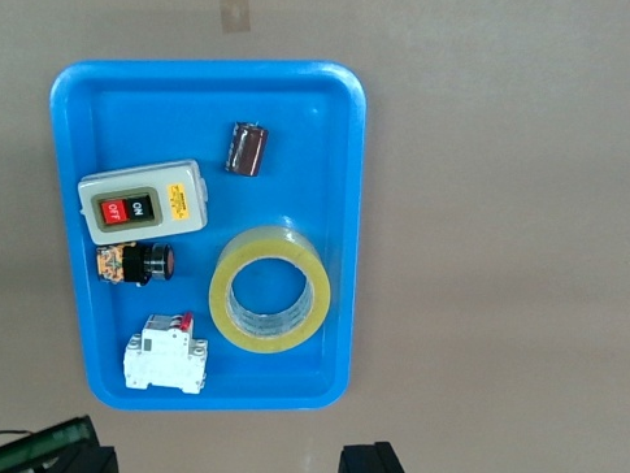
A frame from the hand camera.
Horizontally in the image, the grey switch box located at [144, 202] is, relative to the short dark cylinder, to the left.
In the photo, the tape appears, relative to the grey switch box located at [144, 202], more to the right.
